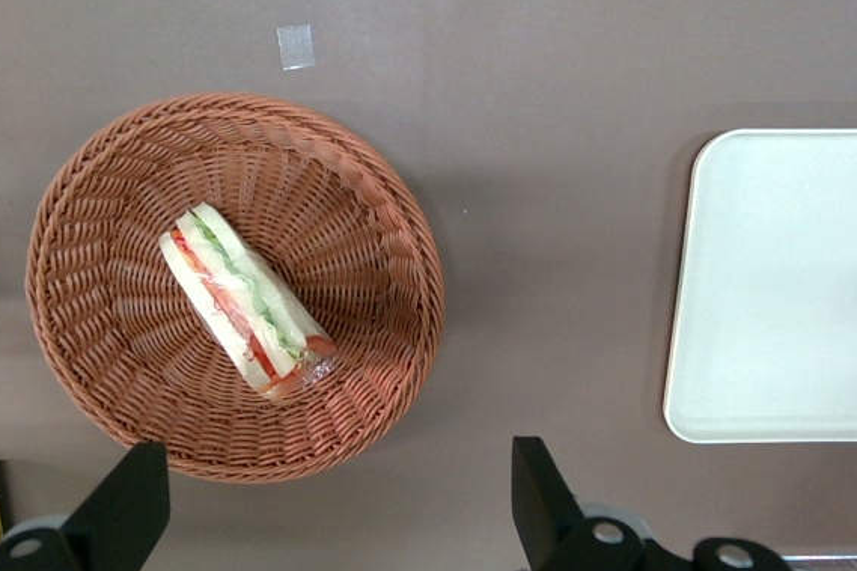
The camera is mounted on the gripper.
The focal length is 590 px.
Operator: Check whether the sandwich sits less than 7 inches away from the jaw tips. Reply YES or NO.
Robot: NO.
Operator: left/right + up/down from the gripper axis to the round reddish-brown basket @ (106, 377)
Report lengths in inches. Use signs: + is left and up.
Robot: 7.8, -4.2
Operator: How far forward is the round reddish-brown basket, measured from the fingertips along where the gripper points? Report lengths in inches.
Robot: 10.8
